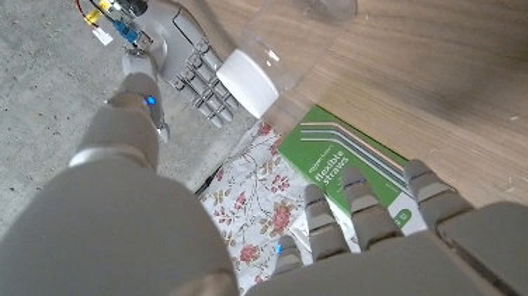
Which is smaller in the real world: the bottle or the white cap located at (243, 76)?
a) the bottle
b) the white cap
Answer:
b) the white cap
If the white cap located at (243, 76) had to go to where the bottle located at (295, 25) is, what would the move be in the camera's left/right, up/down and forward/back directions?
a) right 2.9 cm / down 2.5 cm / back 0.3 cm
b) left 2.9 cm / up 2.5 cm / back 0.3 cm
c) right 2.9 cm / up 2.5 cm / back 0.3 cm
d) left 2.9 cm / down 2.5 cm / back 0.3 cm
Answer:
c) right 2.9 cm / up 2.5 cm / back 0.3 cm
